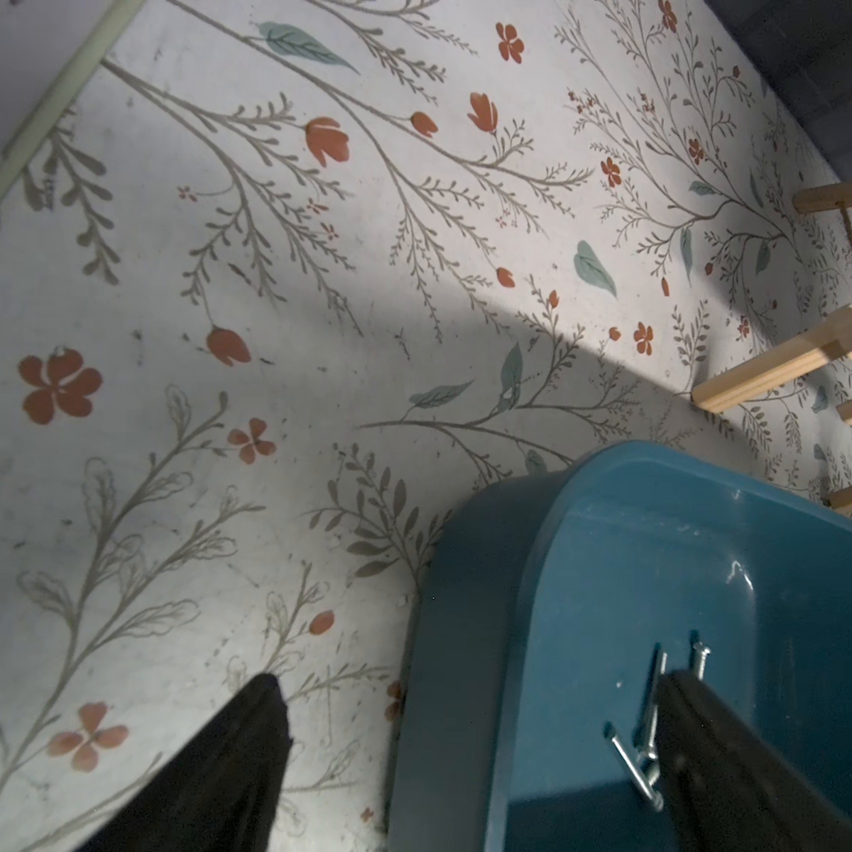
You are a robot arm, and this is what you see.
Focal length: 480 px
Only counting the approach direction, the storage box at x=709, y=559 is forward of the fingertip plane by 13.0 centimetres.
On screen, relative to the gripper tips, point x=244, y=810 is lower.
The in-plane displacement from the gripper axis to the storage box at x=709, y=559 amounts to 12.7 centimetres right and 8.2 centimetres down.
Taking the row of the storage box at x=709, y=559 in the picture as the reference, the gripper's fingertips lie below it.
